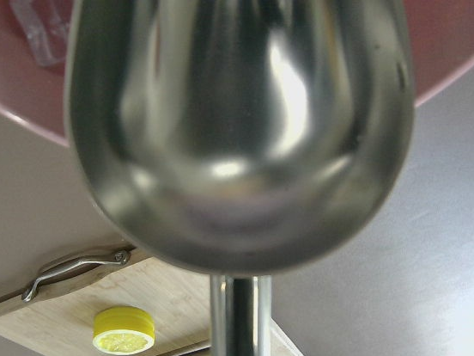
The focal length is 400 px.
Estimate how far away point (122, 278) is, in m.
0.342
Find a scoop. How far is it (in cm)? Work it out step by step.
Position in the image: (240, 129)
Edge pixels: (94, 194), (385, 194)
Apparent span = 385 − 94 = 291 px
True span ≈ 9.4 cm
Depth = focal length × true span ÷ apparent span = 400 × 9.4 ÷ 291 = 12.9 cm
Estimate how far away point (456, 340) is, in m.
0.538
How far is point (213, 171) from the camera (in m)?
0.120
